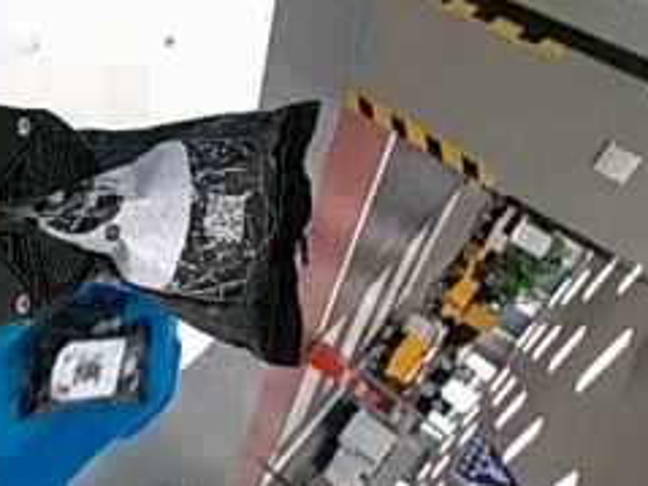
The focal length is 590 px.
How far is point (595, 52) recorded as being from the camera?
1.401 meters

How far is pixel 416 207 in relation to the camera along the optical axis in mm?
5569

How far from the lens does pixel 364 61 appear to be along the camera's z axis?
8.640ft

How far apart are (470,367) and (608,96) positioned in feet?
26.909

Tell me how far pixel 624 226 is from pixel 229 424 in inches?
114.33

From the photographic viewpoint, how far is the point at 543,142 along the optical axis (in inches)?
93.13

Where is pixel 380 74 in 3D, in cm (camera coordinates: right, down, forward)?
(24.9, -75.7, 262.3)

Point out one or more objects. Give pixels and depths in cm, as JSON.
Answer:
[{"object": "packet", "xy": [229, 218], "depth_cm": 15.2}]

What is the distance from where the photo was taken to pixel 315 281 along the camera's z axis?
4.164 meters

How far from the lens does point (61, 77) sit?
395mm

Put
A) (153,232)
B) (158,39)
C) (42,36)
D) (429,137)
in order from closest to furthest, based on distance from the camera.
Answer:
(153,232)
(42,36)
(158,39)
(429,137)

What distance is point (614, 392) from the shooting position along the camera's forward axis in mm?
5598

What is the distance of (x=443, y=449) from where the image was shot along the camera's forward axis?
344.55 inches

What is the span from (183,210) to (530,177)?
8.181 feet

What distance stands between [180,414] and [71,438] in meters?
2.778

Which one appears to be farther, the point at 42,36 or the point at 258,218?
the point at 42,36

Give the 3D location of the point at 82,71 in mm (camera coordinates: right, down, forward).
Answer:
(-176, -125, 409)

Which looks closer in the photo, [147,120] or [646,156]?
[147,120]
